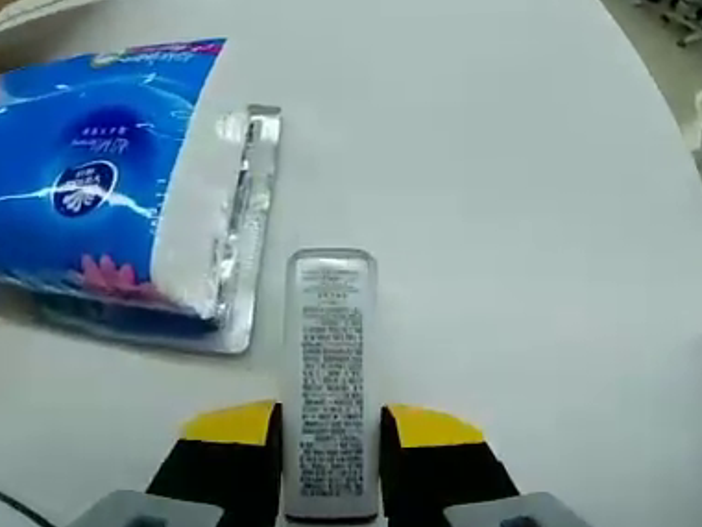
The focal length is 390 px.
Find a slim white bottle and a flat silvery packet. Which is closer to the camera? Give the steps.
Slim white bottle: pixel (331, 365), depth ≈ 10.8 cm
Flat silvery packet: pixel (248, 217), depth ≈ 15.5 cm
Comparison: 10.8 < 15.5
Closer: slim white bottle
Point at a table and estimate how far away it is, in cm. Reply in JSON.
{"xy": [494, 115], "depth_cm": 18.4}
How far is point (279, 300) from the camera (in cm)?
14.7
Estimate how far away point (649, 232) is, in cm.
15.1
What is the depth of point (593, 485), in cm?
10.4
